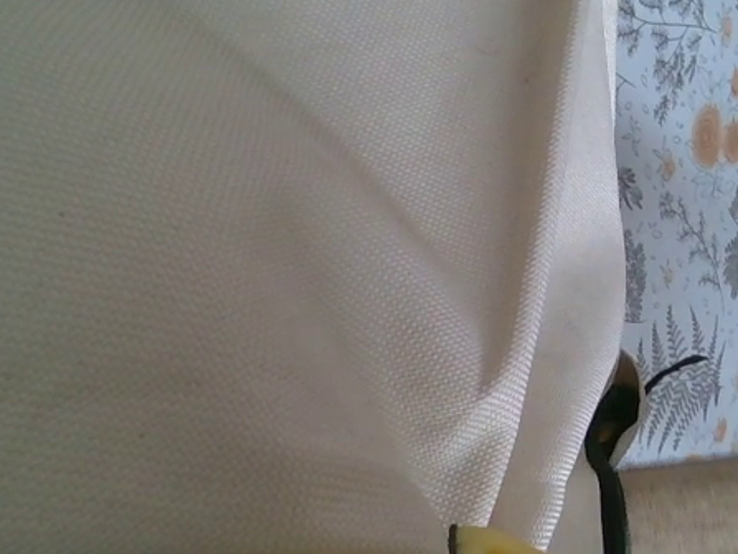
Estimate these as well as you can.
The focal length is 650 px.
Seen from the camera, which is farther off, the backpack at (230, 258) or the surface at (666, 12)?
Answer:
surface at (666, 12)
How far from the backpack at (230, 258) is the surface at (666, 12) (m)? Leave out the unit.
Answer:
0.353
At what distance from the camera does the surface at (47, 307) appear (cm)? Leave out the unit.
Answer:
7.7
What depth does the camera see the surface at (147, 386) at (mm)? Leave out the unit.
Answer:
75
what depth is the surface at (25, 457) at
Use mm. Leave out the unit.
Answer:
70
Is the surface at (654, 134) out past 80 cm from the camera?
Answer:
no
